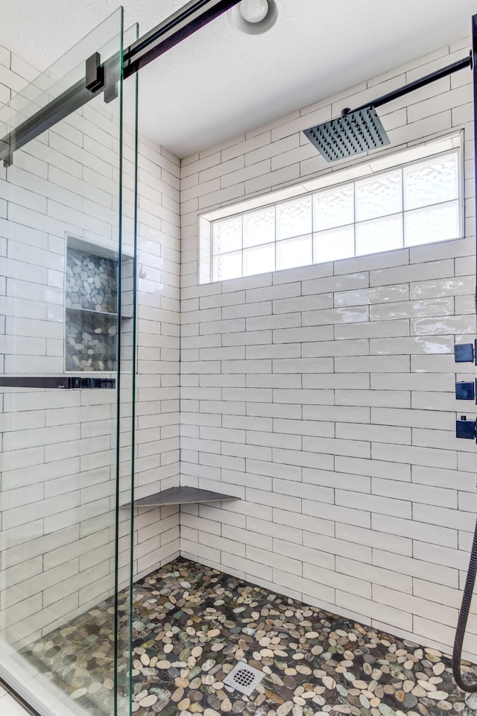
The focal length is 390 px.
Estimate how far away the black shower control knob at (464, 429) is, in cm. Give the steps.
Edges: (464, 416), (464, 439)
Physical size ≈ 7.1 cm
Size in the image = 439 - 416 = 23 px
Distance from the camera = focal length * physical size / size in the image = 390 * 7.1 / 23 = 120.4 cm
